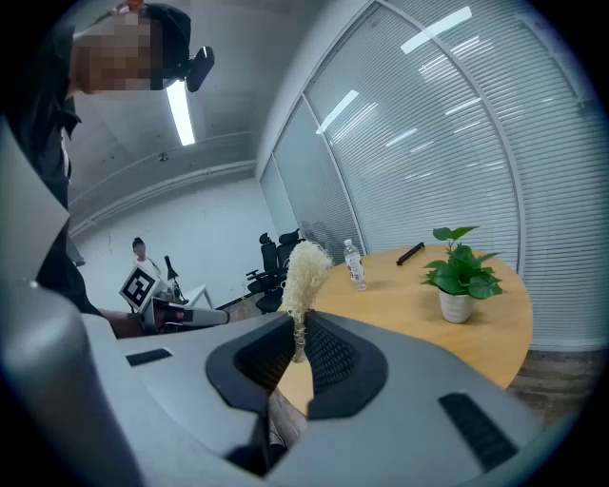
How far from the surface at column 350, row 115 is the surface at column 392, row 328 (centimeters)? about 128.5 centimetres
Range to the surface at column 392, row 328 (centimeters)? about 32.6 centimetres
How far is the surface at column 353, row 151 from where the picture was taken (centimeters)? about 96.6 centimetres
